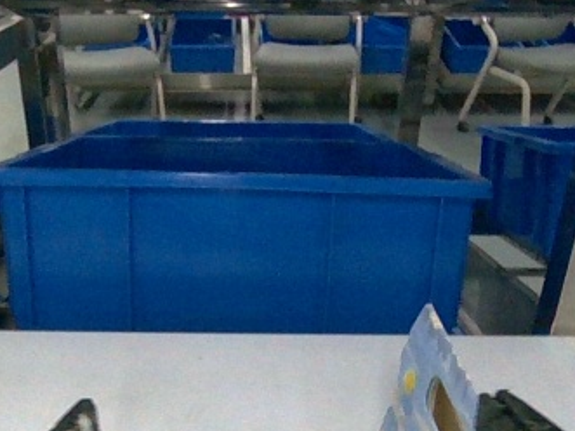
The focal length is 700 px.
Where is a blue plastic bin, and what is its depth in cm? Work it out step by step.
Position in the image: (113, 209)
Edges: (3, 225), (469, 230)
Span in pixels = √((469 − 3)² + (230 − 225)²) = 466 px
Actual span ≈ 44.7 cm
Distance from the camera = focal length × actual span ÷ span in pixels = 700 × 44.7 ÷ 466 = 67.1 cm
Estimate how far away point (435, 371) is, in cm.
33.8
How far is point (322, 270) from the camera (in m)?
0.678
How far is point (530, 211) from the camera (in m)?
1.099
